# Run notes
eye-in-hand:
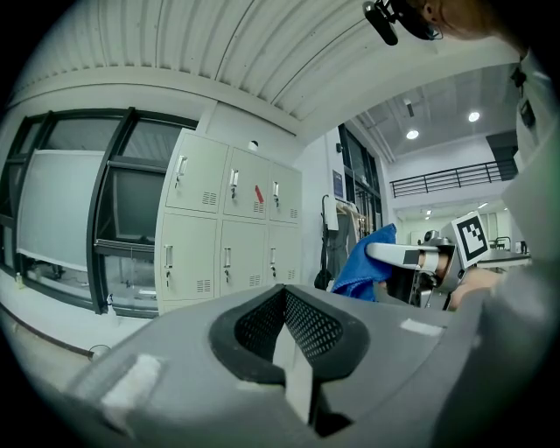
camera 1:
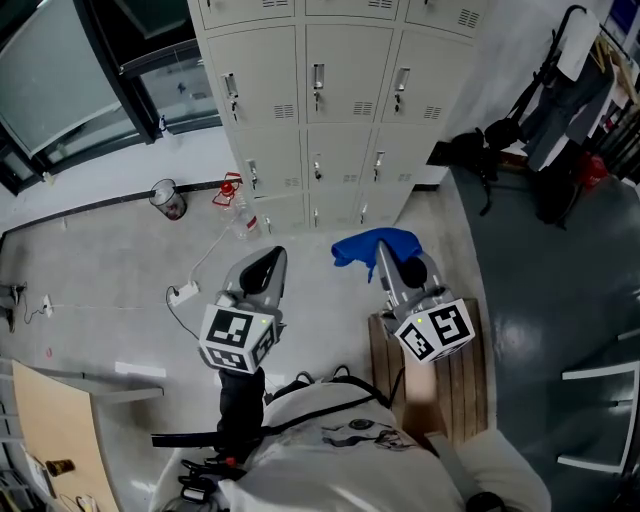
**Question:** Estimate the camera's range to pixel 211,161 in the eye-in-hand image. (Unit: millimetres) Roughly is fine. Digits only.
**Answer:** 611

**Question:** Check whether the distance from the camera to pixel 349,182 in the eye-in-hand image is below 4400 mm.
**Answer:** yep

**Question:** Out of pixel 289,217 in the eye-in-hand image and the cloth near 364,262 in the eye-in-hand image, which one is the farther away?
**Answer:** pixel 289,217 in the eye-in-hand image

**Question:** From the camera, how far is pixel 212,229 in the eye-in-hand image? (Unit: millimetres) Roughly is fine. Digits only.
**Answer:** 604

